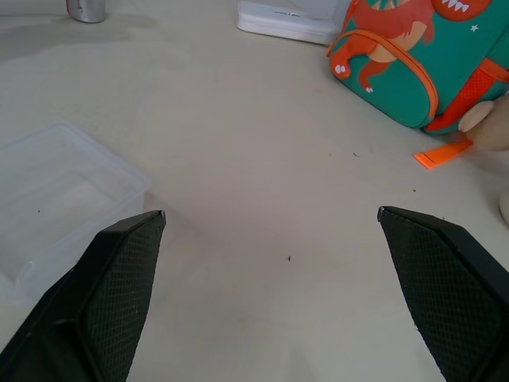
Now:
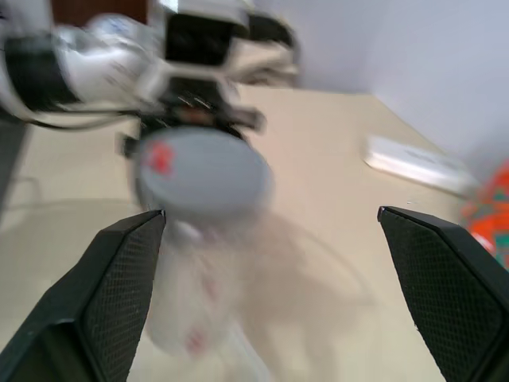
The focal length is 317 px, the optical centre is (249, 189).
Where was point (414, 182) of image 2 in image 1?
[287, 40]
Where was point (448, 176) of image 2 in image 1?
[314, 28]
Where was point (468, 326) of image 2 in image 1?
on the gripper
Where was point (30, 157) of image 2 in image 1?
out of view
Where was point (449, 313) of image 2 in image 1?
on the gripper
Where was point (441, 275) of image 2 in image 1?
on the gripper
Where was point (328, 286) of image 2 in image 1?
[211, 125]
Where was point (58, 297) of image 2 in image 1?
on the gripper
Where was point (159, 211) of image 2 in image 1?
on the gripper
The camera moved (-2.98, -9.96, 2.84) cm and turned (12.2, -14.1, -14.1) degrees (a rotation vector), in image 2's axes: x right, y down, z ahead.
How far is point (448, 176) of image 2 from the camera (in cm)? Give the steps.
Same point in image 1: (314, 28)
Lens distortion: small
Corrected for the turn = (314, 28) rotated by (-12.2, 14.1, 14.1) degrees = (423, 124)
Parallax in y = 124 - 176 = -52 px
Pixels from centre = 124 - 189 = -65 px
Depth = (focal length · move down - pixels from centre · move ahead) / parallax = (317 · (-9.96) - (-65) · 2.84) / (-52) = (-3157.32 - (-184.6)) / (-52) = -2972.72 / (-52) = 57.2 cm
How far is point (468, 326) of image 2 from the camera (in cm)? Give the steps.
Same point in image 1: it moves with the camera, so can't triangulate
Estimated depth ≈ 6.3 cm
